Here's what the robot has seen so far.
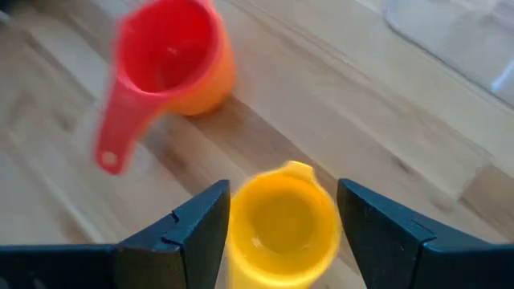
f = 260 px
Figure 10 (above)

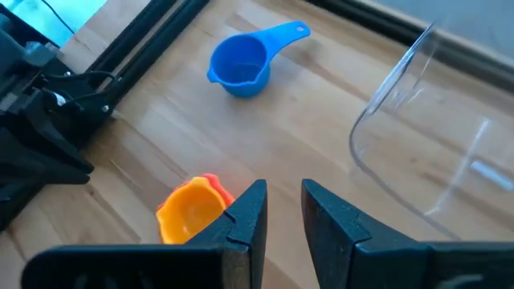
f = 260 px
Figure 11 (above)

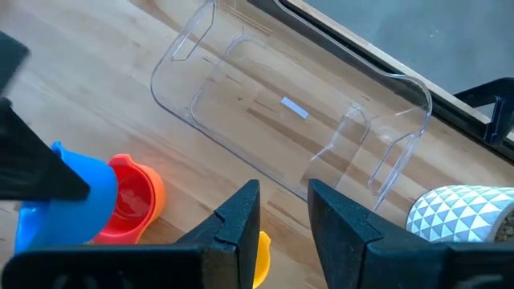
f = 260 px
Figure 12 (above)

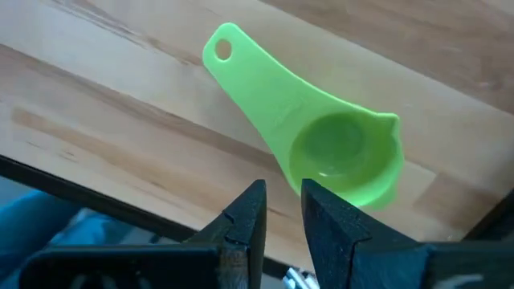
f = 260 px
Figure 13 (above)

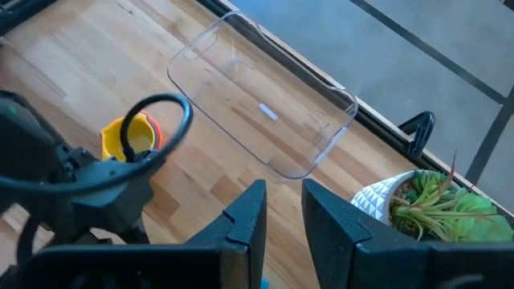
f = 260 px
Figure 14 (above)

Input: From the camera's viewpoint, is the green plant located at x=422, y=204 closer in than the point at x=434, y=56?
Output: Yep
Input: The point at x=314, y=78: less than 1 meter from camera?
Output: Yep
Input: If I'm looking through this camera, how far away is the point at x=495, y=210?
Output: 0.298 meters
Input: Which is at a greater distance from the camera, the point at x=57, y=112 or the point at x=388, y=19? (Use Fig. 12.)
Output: The point at x=388, y=19
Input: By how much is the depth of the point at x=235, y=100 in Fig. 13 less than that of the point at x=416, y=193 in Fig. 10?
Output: 0.046 meters
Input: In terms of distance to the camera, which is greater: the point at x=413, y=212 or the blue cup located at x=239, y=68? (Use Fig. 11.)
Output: The blue cup located at x=239, y=68
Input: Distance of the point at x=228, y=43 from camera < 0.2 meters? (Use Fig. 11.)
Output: Nope
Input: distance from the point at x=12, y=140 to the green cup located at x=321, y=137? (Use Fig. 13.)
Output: 0.245 meters
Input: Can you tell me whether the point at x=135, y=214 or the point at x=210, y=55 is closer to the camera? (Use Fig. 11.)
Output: The point at x=135, y=214
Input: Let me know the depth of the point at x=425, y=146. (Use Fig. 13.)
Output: 0.177 meters
